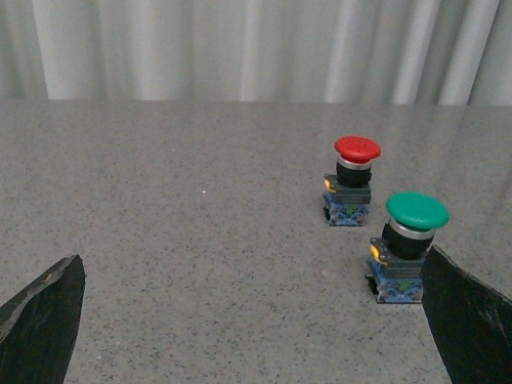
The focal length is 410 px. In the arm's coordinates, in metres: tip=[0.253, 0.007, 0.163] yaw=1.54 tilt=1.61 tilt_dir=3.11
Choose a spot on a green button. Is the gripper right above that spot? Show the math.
Green button: at (419, 211)
Spot straight below the gripper: below the image
Error right in the image ≈ 0.129 m
Error up in the image ≈ 0.142 m
Image right, in the arm's axes = (cos(yaw), sin(yaw)) = (cos(1.54), sin(1.54)) = (0.031, 1.000)
Image up, in the arm's axes = (-sin(yaw), cos(yaw)) = (-1.000, 0.031)
Move = error right × image right + error up × image up = 0.129 × (0.031, 1.000) + 0.142 × (-1.000, 0.031) = (-0.138, 0.133) m
New position = tip + move = (0.253, 0.007) + (-0.138, 0.133) = (0.115, 0.140) m
Distance to move = √((-0.138)² + 0.133²) = 0.192 m
Lined up (within 0.02 m)? 0.192 ≥ 0.02, so no
